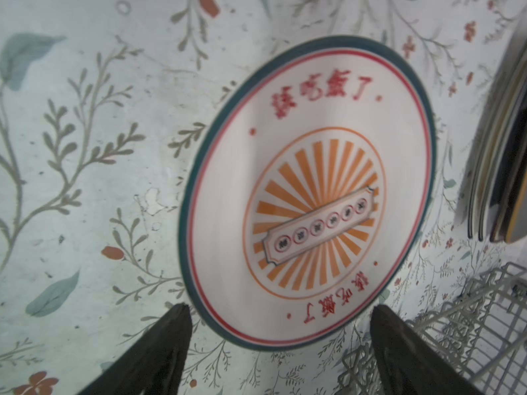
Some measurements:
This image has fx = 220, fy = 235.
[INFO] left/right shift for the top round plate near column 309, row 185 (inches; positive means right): +0.8
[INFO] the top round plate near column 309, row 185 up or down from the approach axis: up
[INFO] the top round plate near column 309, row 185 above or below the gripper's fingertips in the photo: above
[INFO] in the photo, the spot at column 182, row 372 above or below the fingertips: below
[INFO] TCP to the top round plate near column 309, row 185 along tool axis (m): 0.073
